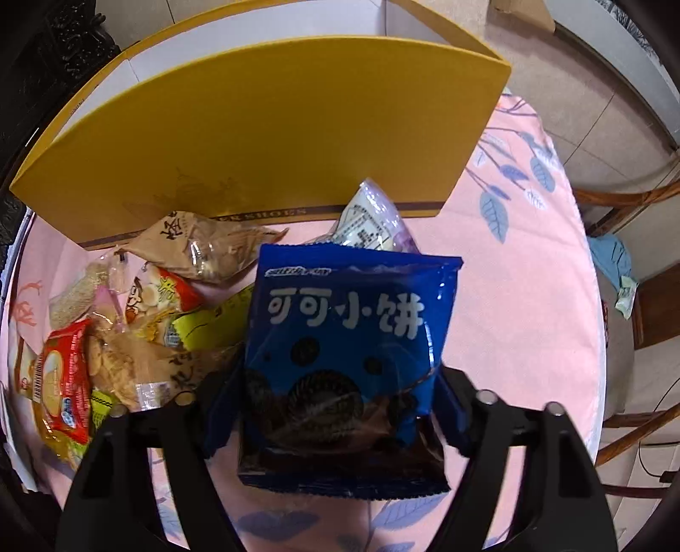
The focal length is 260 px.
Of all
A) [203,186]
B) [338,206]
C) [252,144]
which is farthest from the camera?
[338,206]

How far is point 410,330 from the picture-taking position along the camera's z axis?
8.8 cm

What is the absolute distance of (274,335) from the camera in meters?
0.095

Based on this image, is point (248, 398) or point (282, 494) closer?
point (248, 398)

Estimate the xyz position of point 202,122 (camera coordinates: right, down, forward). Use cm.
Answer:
(-5.6, -6.4, 8.3)

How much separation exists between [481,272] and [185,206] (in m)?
0.194

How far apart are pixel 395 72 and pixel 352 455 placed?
0.444ft

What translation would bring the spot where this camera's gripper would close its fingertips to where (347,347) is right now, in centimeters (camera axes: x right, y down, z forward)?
(0.2, -1.2, -4.0)

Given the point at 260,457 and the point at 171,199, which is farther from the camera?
the point at 171,199

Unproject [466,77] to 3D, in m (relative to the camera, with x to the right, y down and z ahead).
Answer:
(0.048, -0.075, 0.067)

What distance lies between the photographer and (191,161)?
103 mm

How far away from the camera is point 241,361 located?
0.313 ft

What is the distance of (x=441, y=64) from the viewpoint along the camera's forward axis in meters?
0.064

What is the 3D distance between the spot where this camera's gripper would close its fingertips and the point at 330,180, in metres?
0.088

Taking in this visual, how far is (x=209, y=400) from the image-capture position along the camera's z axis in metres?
0.071

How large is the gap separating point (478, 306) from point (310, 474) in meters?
0.135

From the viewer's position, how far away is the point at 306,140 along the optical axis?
0.102m

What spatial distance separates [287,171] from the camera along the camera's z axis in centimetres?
12.0

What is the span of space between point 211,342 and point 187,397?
6.0 cm

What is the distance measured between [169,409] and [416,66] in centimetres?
14.3

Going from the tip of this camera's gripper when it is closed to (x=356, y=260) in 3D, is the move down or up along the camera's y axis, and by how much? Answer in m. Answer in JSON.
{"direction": "up", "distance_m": 0.044}

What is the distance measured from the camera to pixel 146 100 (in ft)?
0.209

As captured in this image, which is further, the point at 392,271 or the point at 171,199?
the point at 171,199

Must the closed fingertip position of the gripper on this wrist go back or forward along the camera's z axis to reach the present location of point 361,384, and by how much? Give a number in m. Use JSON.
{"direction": "back", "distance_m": 0.044}

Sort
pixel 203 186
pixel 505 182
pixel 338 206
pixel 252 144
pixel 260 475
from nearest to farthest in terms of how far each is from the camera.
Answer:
1. pixel 260 475
2. pixel 252 144
3. pixel 203 186
4. pixel 338 206
5. pixel 505 182

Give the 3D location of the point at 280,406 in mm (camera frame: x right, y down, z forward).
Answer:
(-21, 46, 85)

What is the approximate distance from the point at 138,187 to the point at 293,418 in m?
0.144
